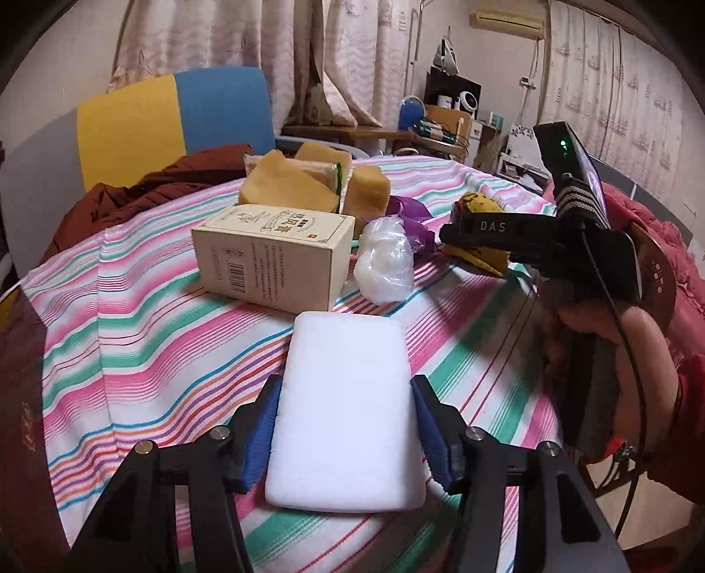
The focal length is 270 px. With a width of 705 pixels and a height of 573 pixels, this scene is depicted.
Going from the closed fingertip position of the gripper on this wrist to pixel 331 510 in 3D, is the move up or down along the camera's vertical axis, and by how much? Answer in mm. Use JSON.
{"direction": "down", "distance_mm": 37}

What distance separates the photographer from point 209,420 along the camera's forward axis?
0.356ft

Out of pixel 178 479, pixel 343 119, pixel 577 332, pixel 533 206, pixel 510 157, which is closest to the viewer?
pixel 178 479

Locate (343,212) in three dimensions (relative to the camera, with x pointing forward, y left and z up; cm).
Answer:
(24.0, 0.3, 8.8)

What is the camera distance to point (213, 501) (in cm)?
4.7

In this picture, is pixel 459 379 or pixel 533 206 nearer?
pixel 459 379

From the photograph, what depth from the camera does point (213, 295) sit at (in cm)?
17.3

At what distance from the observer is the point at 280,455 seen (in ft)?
0.28

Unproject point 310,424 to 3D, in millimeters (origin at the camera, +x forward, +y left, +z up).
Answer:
(96, 14, -44)

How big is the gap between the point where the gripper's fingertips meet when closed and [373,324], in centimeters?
3.1

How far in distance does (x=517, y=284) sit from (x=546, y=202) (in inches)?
21.13

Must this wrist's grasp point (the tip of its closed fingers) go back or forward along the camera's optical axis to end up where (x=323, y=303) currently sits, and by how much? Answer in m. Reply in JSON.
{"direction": "forward", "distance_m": 0.025}

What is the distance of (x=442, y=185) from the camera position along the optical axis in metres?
0.44

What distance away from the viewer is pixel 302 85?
96.7cm

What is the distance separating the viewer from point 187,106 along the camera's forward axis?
600 millimetres

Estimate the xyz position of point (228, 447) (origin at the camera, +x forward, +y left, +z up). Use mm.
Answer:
(70, 36, -43)

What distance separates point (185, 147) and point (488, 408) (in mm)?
1006

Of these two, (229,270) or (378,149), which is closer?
(229,270)

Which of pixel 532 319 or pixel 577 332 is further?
pixel 532 319

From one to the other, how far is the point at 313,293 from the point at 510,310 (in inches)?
5.86

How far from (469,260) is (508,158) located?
2696 mm

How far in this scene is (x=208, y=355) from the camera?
0.14 meters

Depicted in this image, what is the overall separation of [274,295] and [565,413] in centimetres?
19.2

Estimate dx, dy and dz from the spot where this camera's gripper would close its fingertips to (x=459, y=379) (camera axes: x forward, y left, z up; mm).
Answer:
(3, -61, -3)

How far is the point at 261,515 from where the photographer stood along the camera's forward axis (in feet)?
0.26

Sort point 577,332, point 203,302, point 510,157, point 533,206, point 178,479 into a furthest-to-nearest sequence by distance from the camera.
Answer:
point 510,157 > point 533,206 > point 203,302 > point 577,332 > point 178,479

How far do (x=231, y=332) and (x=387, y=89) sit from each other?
69.94 inches
